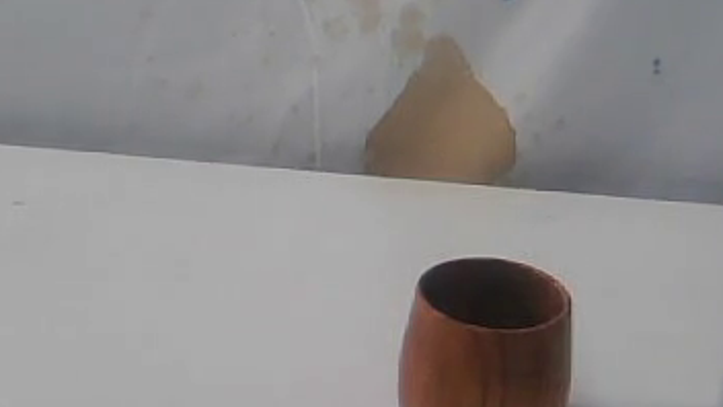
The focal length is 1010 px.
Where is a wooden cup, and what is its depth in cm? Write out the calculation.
Pixel: (487, 342)
Edge pixels: (401, 351), (570, 375)
Span in the image = sqrt((570 - 401)^2 + (375 - 351)^2) = 171 px
Physical span: about 7.1 cm
Distance = focal length * physical span / span in the image = 1010 * 7.1 / 171 = 41.9 cm
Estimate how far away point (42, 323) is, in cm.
51.9
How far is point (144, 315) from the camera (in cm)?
53.7
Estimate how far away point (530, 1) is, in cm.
71.8
